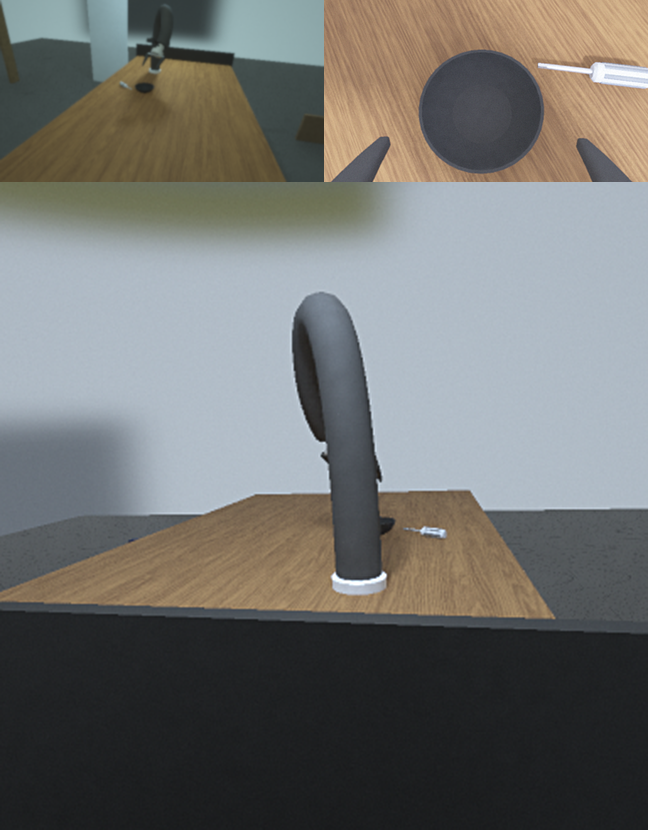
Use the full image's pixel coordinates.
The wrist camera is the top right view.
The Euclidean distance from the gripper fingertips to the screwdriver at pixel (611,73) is 0.189 meters.
